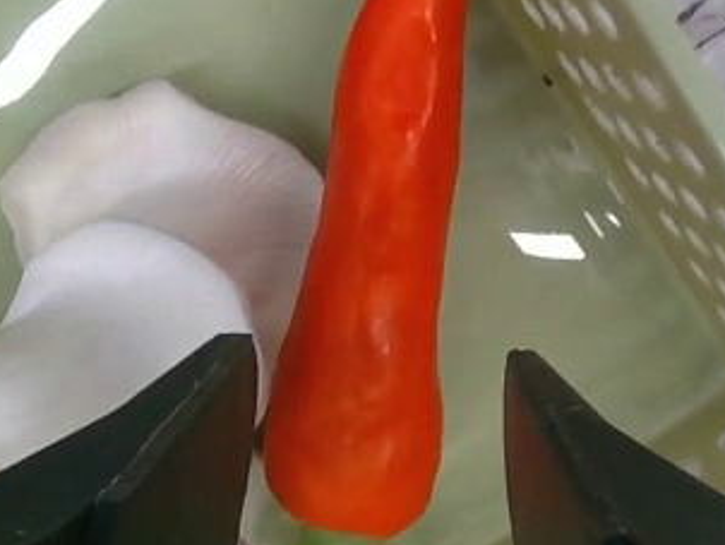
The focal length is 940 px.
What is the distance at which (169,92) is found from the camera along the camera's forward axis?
0.201 metres

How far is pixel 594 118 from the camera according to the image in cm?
21.2

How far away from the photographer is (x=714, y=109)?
0.147 metres

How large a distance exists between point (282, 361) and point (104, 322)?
4.1cm

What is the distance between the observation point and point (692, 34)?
226 millimetres

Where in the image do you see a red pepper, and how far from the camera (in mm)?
(382, 195), 189 mm

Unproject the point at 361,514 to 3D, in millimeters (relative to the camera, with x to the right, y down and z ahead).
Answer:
(0, 53, 208)

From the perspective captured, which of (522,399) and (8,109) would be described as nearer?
(522,399)

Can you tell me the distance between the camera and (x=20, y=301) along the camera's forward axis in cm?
19.0

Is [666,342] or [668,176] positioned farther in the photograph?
[666,342]

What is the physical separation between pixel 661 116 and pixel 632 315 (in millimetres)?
93

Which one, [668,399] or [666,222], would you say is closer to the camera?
[666,222]

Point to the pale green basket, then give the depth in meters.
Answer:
[646, 27], 0.143 meters

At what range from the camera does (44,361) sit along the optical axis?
0.179m

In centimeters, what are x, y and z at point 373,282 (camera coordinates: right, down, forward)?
(0.2, 0.2, 19.4)

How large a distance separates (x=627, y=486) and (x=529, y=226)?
0.508 feet

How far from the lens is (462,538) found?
264 millimetres

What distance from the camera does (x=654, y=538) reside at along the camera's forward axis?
73mm

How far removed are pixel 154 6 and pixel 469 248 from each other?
9.6 cm
